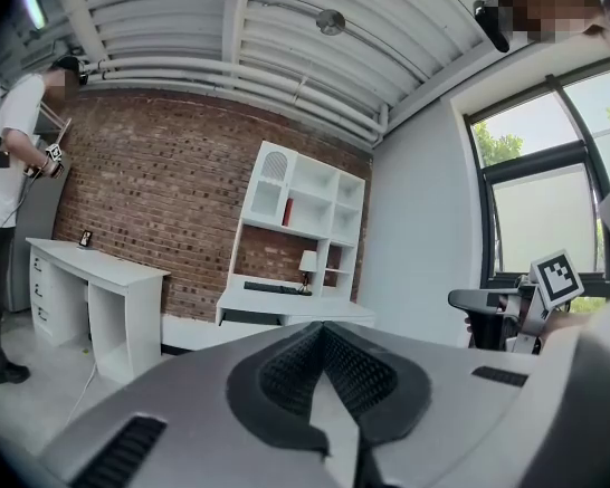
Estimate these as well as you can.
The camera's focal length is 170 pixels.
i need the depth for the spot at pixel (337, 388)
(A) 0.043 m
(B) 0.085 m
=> (B) 0.085 m
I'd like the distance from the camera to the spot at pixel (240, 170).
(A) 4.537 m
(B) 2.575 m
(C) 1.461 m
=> (C) 1.461 m
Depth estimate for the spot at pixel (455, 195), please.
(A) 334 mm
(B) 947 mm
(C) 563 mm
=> (B) 947 mm
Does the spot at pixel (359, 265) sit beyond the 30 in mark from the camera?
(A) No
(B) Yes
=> (B) Yes
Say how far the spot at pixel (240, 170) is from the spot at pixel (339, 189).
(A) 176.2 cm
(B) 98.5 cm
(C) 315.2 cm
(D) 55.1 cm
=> (B) 98.5 cm
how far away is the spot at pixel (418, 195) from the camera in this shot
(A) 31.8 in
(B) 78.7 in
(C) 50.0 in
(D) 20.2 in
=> (C) 50.0 in
